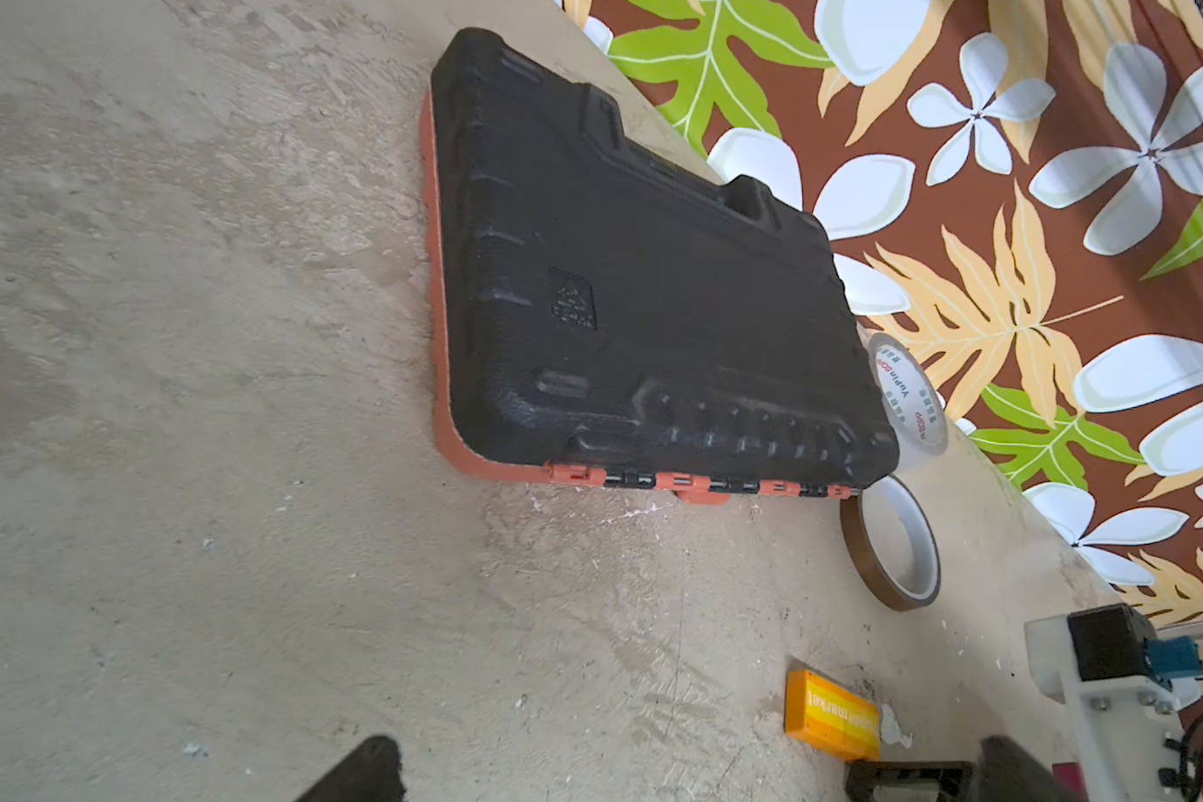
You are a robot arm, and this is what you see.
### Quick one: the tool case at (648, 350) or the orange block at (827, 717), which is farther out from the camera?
orange block

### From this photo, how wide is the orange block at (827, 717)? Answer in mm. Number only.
31

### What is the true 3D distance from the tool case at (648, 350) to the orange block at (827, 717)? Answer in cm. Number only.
19.4

